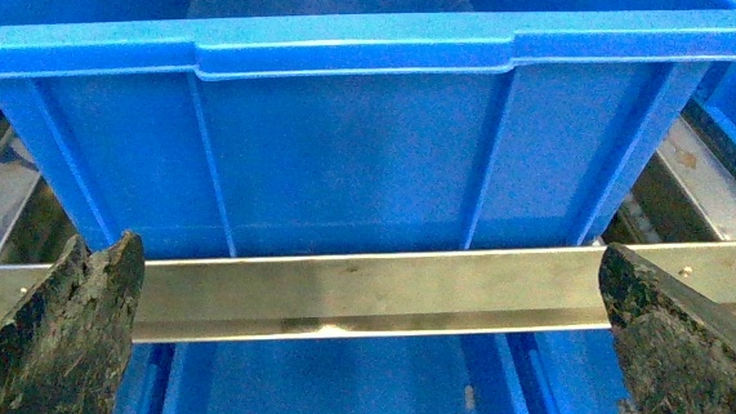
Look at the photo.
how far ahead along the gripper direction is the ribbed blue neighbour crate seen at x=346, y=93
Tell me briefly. Estimated 4.7 inches.
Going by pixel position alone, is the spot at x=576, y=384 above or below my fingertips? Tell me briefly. In the 2D image, the spot at x=576, y=384 is below the fingertips.
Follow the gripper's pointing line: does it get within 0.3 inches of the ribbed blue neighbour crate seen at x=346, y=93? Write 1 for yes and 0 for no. 0
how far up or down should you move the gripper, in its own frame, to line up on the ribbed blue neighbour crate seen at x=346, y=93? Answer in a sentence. It's 0.8 inches down in the gripper's frame.
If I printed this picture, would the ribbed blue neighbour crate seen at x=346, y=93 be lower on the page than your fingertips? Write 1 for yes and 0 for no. 0.
